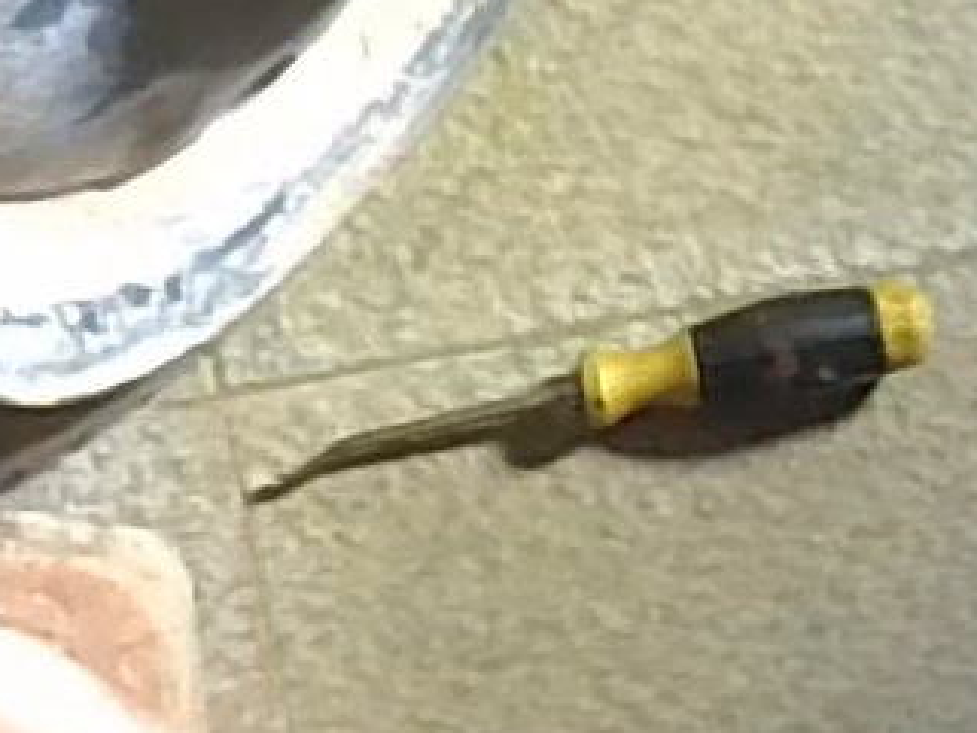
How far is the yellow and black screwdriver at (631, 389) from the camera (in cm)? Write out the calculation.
Edges: (244, 499), (934, 327)
Real size across the line of sight ~ 21.1 cm
Apparent size = sqrt((934 - 244)**2 + (499 - 327)**2) = 711 px
Focal length ~ 1860 px
Depth = focal length * real size / apparent size = 1860 * 21.1 / 711 = 55.2 cm
